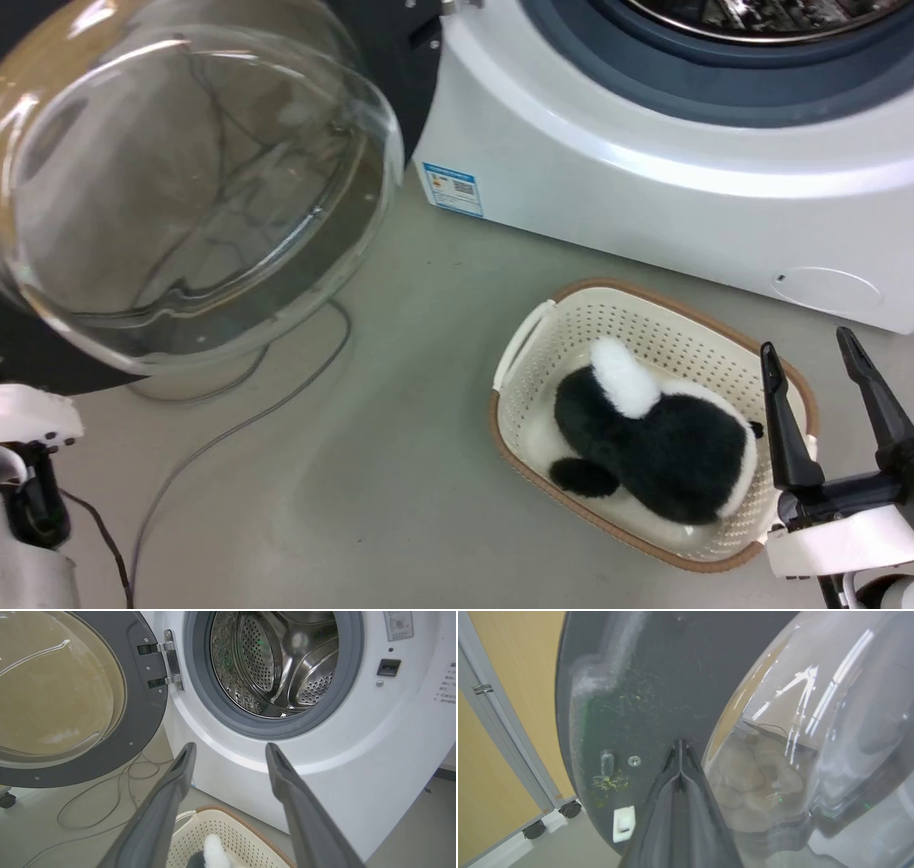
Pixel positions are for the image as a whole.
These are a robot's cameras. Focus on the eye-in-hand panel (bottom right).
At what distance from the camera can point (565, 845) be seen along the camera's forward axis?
1.902 ft

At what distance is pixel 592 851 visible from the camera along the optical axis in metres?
0.562

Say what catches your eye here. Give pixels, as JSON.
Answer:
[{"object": "washing machine door", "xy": [635, 682]}]

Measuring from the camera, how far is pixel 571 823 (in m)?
0.653
